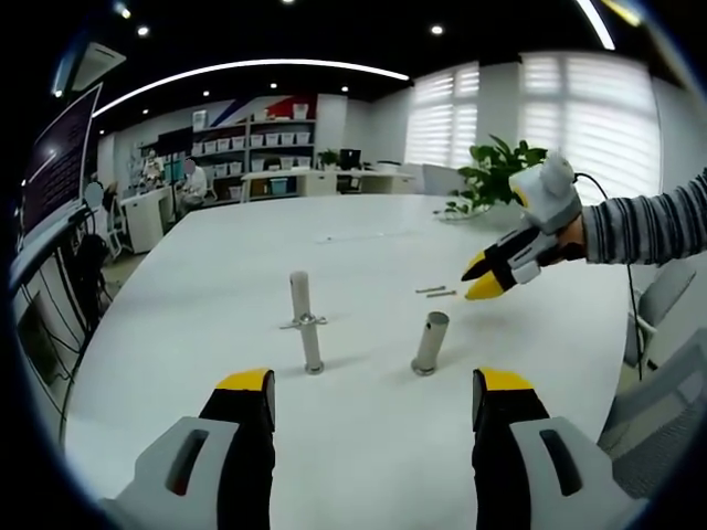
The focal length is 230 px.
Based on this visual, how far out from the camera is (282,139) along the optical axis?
429.0 cm

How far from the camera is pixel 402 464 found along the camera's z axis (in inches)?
5.02

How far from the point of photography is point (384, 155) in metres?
4.75

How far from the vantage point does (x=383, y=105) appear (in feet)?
14.81

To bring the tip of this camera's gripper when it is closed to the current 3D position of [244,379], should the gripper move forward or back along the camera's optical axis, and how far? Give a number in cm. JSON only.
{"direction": "back", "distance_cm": 3.1}

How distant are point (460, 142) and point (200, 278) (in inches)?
139.21

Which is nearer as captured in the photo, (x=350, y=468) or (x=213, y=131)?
(x=350, y=468)

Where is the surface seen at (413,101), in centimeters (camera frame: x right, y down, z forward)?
(87.9, -323.1, 355.8)

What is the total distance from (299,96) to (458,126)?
378.9cm

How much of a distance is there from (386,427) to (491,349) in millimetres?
158

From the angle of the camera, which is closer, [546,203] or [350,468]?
[350,468]

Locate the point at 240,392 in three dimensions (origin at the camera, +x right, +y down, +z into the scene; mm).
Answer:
(-51, 49, 75)

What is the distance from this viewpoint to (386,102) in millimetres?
4413

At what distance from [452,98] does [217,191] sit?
16.011ft

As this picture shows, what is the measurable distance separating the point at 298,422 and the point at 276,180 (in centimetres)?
497.9

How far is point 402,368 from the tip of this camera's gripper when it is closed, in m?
0.11

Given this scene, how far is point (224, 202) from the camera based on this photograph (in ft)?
13.06

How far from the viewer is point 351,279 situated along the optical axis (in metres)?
0.37

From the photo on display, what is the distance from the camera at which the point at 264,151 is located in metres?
4.24

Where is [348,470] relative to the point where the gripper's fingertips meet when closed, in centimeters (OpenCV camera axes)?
(-1.7, 8.5, 0.6)

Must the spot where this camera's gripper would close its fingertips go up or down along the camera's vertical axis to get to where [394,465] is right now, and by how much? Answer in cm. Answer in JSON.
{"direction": "down", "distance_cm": 8.5}

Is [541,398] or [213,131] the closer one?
[541,398]

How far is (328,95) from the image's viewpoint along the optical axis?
4.30m

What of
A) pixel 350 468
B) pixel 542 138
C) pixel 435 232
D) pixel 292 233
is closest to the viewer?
pixel 350 468

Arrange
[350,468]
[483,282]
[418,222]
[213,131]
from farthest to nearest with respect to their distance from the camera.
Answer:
[213,131] → [418,222] → [483,282] → [350,468]

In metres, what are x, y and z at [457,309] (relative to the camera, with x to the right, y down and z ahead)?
(0.128, 0.056, 0.311)

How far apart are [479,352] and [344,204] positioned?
2.560 feet
